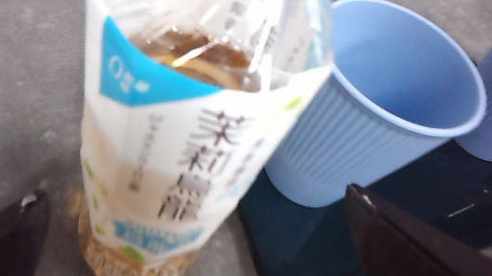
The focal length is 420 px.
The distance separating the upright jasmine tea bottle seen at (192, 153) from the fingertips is 0.025 m.
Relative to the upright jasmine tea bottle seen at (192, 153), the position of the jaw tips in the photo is lower.
